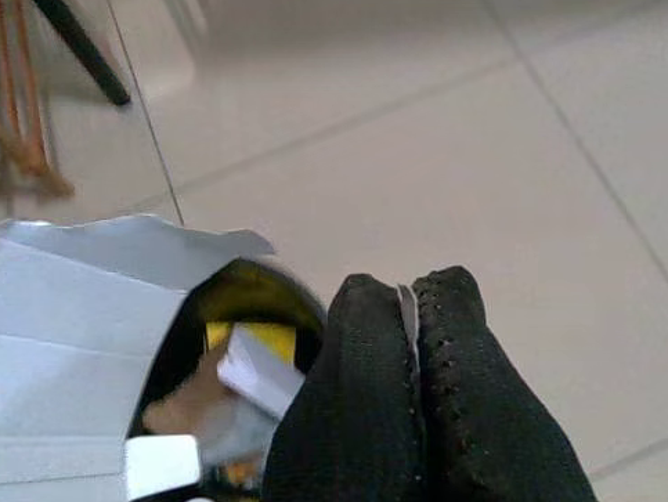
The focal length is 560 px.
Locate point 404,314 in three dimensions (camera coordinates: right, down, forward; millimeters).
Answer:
(10, 9, 81)

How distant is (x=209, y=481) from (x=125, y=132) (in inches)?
21.44

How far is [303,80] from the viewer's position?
0.847 meters

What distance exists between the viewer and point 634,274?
0.683m

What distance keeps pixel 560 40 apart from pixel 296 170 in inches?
17.37

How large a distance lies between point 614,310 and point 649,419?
5.19 inches

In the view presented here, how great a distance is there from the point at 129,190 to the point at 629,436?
0.734 metres

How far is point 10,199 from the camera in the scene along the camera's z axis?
838 millimetres

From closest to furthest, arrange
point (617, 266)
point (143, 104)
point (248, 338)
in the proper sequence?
point (248, 338) → point (617, 266) → point (143, 104)

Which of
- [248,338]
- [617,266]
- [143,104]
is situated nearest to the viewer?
[248,338]

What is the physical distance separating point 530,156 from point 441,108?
0.477ft

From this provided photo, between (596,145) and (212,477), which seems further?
(596,145)

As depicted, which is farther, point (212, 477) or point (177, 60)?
point (177, 60)

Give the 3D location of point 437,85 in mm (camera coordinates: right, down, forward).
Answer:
(154, -245, 817)

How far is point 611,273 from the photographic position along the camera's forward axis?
0.687 m

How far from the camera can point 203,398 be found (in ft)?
1.923

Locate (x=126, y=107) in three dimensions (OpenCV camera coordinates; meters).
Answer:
(-0.317, -0.220, 0.869)

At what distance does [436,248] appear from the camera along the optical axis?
0.731 metres

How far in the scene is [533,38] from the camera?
32.46 inches

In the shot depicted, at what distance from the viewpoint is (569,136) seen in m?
0.763

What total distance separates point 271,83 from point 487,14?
0.348m

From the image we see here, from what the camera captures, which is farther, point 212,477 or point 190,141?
point 190,141

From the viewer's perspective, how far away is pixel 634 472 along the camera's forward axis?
0.607 metres
